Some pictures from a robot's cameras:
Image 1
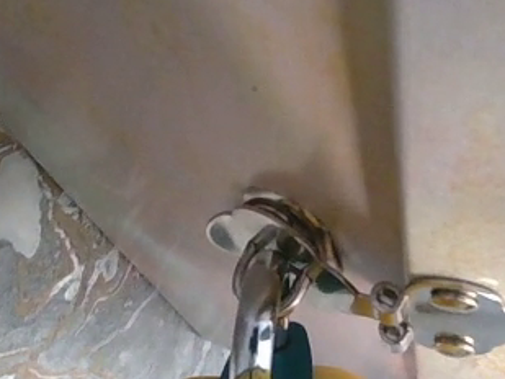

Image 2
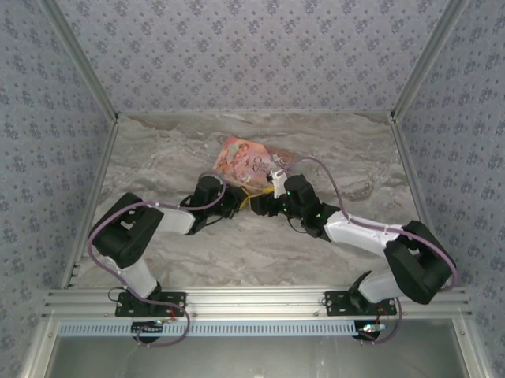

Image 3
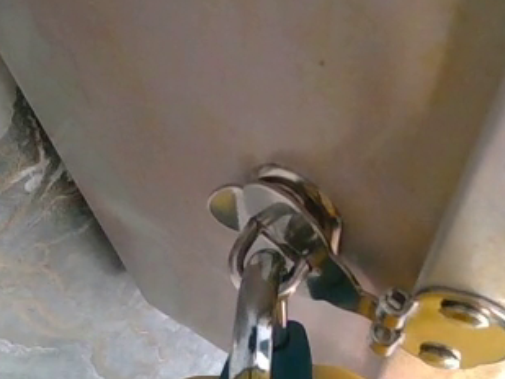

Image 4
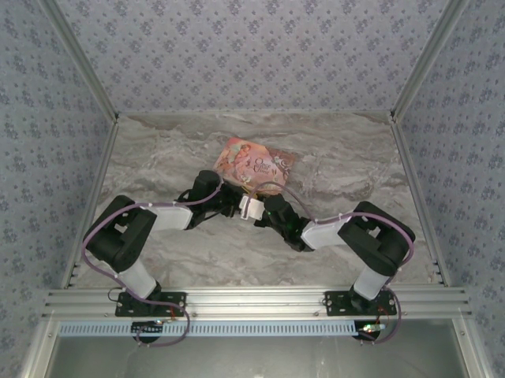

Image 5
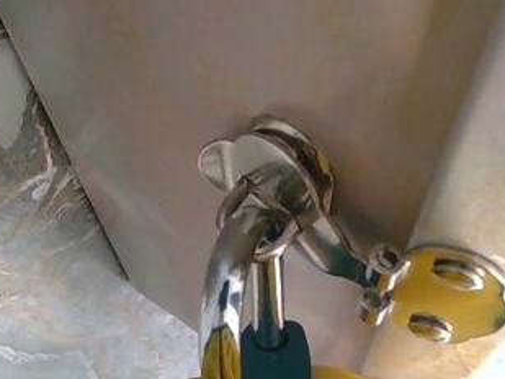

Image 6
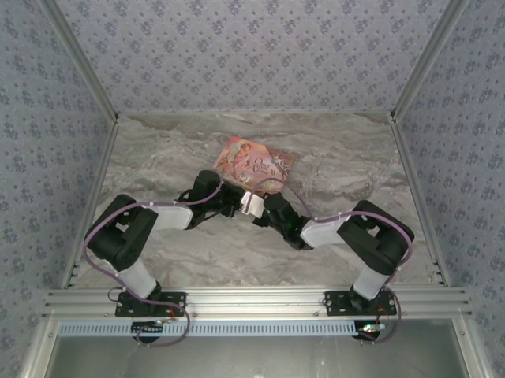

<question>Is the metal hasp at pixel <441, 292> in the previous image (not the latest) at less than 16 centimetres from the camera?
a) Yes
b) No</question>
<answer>a) Yes</answer>
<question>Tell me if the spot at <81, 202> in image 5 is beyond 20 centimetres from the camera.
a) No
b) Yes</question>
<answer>a) No</answer>
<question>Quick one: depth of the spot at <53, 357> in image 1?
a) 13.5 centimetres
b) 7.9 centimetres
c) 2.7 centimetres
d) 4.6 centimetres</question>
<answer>a) 13.5 centimetres</answer>
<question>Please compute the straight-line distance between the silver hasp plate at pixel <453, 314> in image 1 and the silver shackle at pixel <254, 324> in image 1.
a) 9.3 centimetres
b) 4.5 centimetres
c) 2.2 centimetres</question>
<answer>c) 2.2 centimetres</answer>
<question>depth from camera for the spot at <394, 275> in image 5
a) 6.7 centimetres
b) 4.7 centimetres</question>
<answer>a) 6.7 centimetres</answer>
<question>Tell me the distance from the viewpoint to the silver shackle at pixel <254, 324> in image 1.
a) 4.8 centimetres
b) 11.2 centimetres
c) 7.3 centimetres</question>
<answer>c) 7.3 centimetres</answer>
